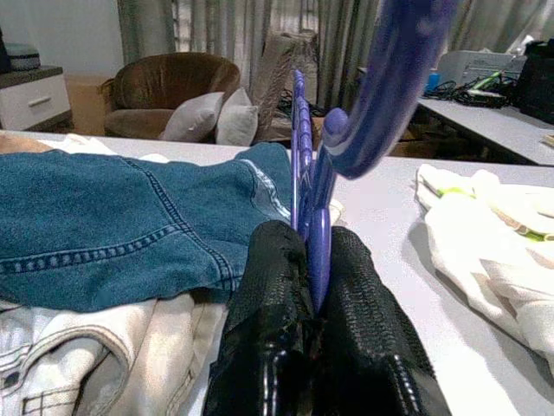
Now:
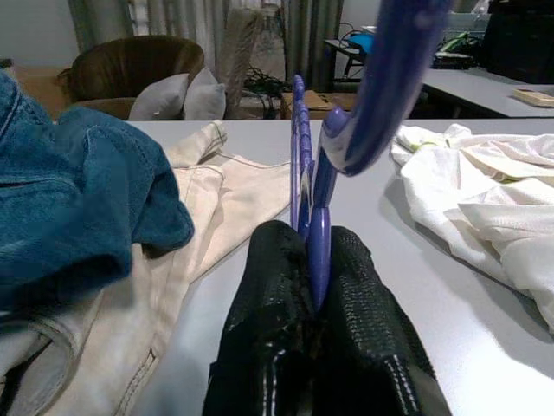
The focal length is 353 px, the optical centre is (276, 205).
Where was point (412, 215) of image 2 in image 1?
[433, 262]
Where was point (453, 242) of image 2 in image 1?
[471, 294]
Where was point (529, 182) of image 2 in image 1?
[549, 244]
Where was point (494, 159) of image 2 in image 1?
[519, 212]
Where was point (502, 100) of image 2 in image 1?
[533, 144]
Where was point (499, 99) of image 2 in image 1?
[529, 144]
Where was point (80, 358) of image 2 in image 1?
[132, 371]
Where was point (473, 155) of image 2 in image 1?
[499, 206]
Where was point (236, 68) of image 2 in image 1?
[271, 92]
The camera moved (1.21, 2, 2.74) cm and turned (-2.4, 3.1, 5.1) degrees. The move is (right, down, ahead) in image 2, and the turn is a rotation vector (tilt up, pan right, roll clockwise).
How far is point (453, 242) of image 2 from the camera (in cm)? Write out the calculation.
In image 1: (471, 294)
Lens distortion: small
Corrected for the turn = (471, 294) rotated by (2.4, -3.1, -5.1) degrees = (451, 260)
Shift in y = 260 − 242 = 18 px
Pixels from centre = 260 − 205 = 55 px
Depth = (focal length × move down − pixels from centre × move ahead) / shift = (353 × 2 − 55 × 2.74) / 18 = (706 − 150.7) / 18 = 555.3 / 18 = 30.8 cm
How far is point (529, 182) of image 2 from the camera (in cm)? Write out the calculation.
In image 1: (549, 244)
Lens distortion: small
Corrected for the turn = (549, 244) rotated by (2.4, -3.1, -5.1) degrees = (521, 205)
Shift in y = 205 − 182 = 23 px
Pixels from centre = 205 − 205 = 0 px
Depth = (focal length × move down − pixels from centre × move ahead) / shift = (353 × 2 − 0 × 2.74) / 23 = (706 − 0) / 23 = 706 / 23 = 30.7 cm
